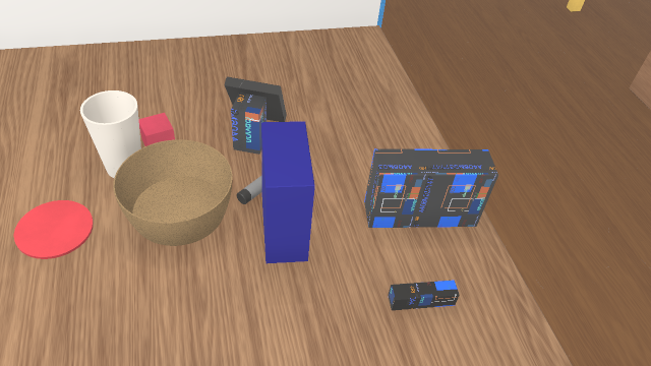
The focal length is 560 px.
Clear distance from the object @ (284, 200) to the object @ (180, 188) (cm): 3.7cm
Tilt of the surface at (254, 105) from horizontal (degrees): 0 deg
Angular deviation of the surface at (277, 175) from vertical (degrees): 90 deg
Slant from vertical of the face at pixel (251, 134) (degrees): 0 deg
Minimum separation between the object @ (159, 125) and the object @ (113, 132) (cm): 1.1cm
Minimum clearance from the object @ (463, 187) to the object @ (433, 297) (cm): 9.9cm
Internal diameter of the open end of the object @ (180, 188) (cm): 14.0cm
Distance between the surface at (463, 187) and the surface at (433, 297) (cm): 14.3cm
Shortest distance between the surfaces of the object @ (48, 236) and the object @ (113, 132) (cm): 5.9cm
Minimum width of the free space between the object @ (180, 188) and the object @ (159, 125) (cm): 4.3cm
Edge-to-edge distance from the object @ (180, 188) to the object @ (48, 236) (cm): 4.4cm
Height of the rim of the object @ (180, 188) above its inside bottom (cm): 5.7cm
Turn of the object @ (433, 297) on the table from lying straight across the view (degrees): 8 deg
